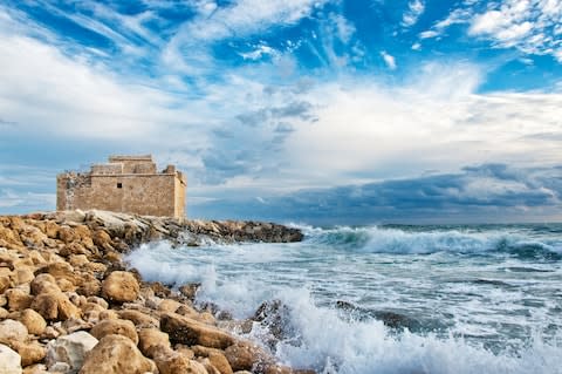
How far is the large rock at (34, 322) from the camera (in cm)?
375.5
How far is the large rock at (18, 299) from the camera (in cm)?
441.0
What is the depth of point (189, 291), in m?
7.816
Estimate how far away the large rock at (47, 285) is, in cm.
466.8
